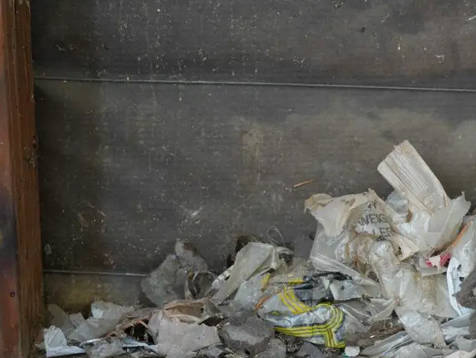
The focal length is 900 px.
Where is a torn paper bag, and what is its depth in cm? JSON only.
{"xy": [414, 178], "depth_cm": 66.7}
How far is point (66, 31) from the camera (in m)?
0.660
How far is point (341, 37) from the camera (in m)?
0.665
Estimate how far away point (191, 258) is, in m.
0.687
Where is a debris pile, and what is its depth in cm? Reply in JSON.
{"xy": [323, 298], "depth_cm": 65.7}
